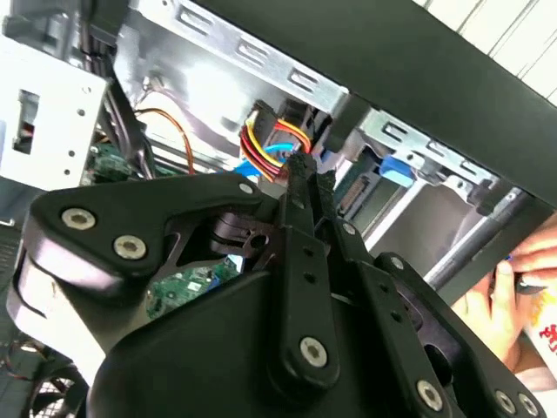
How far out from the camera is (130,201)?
3.19 inches

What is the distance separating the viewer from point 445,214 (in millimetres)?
233

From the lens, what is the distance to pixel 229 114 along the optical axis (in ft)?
1.014

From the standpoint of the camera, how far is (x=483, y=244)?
188 millimetres

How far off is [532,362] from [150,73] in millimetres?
745

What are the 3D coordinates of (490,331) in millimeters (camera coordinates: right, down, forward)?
(270, 157, 432)

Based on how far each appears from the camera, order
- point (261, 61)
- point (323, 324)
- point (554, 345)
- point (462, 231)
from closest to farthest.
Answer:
point (323, 324), point (261, 61), point (462, 231), point (554, 345)

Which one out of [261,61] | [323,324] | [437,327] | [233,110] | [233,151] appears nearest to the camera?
[323,324]

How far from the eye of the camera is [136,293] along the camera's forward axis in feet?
0.227

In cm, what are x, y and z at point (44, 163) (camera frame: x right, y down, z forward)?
(-10.2, -1.9, 15.0)

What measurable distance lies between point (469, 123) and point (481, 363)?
0.331 feet

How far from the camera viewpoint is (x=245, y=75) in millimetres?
292

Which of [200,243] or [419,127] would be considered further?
[419,127]

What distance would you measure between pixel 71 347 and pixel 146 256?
0.023 m

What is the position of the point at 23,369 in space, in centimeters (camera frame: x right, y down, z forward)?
(-25.1, 16.0, 33.7)

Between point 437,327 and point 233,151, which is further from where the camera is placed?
point 233,151

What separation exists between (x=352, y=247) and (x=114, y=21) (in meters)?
0.112

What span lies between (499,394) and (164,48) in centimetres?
29.5

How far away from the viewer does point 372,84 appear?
0.134 metres

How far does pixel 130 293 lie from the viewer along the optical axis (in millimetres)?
68

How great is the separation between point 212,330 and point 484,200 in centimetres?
16.4

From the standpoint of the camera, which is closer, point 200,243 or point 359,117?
point 200,243

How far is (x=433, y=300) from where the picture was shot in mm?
107
